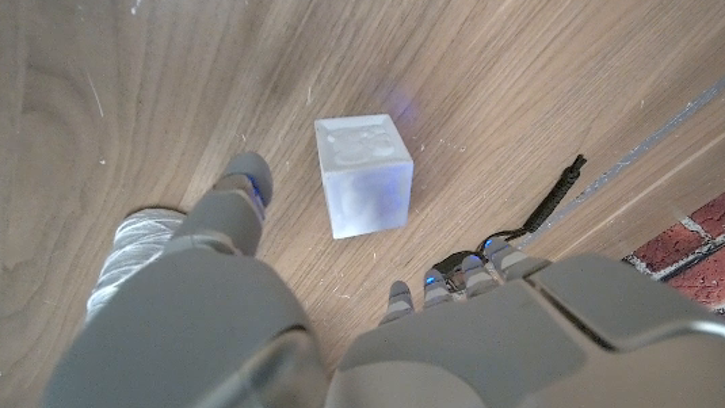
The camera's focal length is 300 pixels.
What's the actual width across the white cube?
2.0in.
I'd like the distance from the camera to the white cube.
6.8in.
